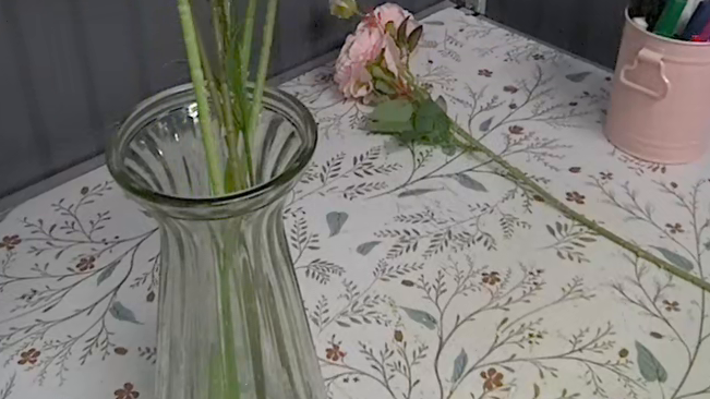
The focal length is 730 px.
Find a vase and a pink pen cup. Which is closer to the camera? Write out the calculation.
Vase: pixel (236, 381), depth ≈ 36.6 cm
Pink pen cup: pixel (672, 76), depth ≈ 62.6 cm
Depths: 36.6 < 62.6
Answer: vase
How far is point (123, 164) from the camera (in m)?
0.332
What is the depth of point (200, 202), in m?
0.302
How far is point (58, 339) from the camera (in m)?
0.525
